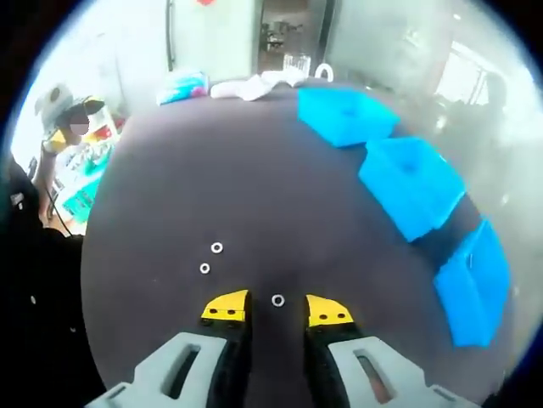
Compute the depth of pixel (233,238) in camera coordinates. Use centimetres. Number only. 15.1
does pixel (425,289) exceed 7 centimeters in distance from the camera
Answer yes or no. Yes.
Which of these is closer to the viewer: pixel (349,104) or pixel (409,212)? pixel (409,212)
